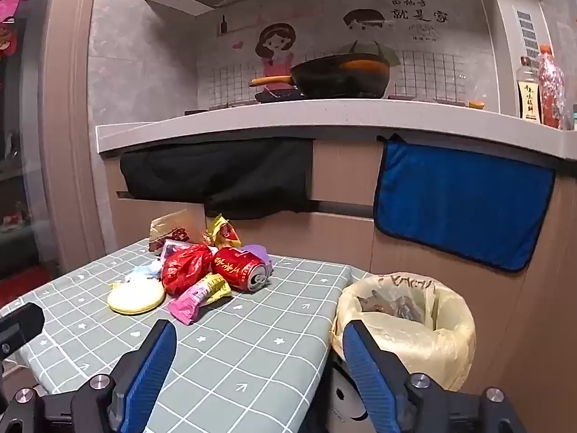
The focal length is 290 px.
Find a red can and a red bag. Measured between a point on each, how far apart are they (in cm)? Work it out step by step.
Red can: at (243, 271), depth ~ 48.6 cm
Red bag: at (185, 267), depth ~ 46.7 cm
Gap across the image ~ 9.8 cm
Depth gap = 48.6 - 46.7 = 1.9 cm
Straight-line distance = sqrt(gap across the image**2 + depth gap**2) = sqrt(9.8**2 + 1.9**2) = 10.0 cm
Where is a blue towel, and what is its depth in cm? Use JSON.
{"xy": [467, 204], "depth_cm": 42.2}
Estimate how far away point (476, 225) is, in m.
0.422
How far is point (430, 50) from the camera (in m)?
0.718
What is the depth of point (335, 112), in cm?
48.0
